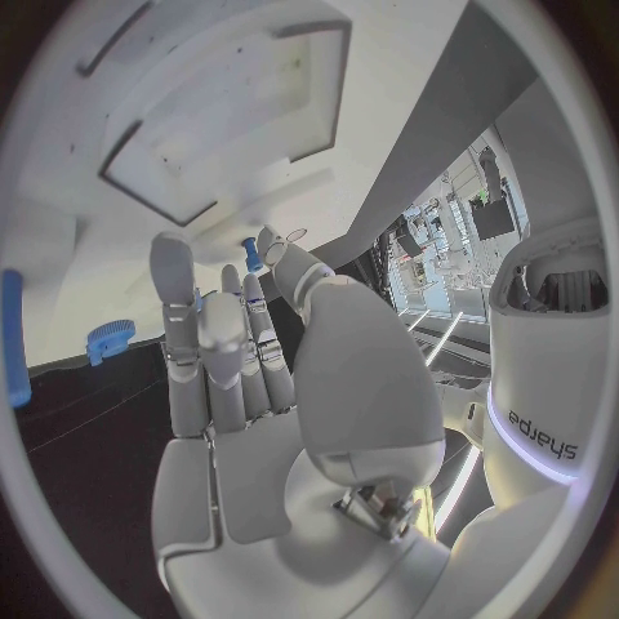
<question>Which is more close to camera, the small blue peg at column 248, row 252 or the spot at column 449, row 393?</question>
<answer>the small blue peg at column 248, row 252</answer>
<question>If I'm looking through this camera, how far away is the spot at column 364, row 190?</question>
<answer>approximately 5.9 in</answer>
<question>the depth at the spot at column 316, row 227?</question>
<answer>approximately 7.3 in</answer>
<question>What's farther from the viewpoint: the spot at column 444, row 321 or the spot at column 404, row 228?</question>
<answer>the spot at column 444, row 321</answer>
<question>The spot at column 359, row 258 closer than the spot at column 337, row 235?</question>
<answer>nope</answer>
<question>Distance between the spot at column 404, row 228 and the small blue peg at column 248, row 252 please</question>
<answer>approximately 118.7 in</answer>
